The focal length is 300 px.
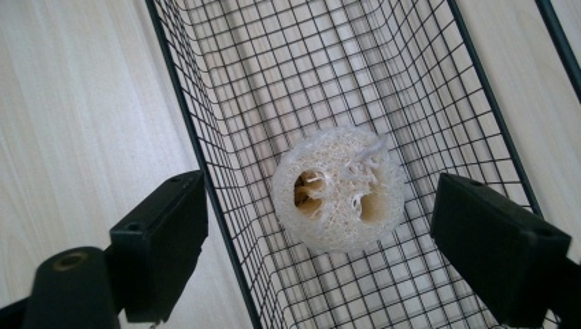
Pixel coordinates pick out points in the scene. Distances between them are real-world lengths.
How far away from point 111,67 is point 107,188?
9.3cm

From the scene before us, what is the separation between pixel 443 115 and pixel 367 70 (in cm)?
6.6

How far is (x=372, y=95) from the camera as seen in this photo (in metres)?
0.226

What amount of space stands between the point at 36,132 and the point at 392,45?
0.281m

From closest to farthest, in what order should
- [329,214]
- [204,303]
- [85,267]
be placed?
[85,267] < [329,214] < [204,303]

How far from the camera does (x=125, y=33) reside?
9.10 inches

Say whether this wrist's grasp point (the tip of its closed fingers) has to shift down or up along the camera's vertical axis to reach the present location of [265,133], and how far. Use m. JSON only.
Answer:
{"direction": "up", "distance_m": 0.030}

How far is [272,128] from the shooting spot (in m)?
0.225

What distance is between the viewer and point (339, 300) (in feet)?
0.710

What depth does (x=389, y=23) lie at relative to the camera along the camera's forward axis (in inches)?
9.03

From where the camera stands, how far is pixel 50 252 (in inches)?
8.62

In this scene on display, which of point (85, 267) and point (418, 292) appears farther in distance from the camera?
point (418, 292)

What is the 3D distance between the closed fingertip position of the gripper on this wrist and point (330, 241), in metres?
0.045

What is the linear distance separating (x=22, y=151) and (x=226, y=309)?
19.5 cm

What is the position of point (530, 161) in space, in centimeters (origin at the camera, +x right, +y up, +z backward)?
(18.1, 0.2, -22.1)

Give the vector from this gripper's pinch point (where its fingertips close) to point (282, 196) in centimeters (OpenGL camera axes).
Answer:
(-1.2, -0.9, -2.8)

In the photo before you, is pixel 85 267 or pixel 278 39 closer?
pixel 85 267

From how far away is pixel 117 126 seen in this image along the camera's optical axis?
226 millimetres

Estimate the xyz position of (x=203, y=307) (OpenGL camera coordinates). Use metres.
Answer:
(-0.063, -0.105, -0.217)

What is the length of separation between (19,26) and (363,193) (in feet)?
0.948

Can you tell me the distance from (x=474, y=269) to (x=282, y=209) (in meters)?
0.083

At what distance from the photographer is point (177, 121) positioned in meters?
0.226

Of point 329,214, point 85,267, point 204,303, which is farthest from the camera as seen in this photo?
point 204,303

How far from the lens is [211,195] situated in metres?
0.141

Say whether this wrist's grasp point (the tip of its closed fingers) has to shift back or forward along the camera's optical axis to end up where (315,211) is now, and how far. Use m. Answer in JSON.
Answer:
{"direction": "forward", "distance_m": 0.030}

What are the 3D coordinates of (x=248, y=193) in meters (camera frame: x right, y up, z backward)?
(-0.031, -0.022, -0.222)
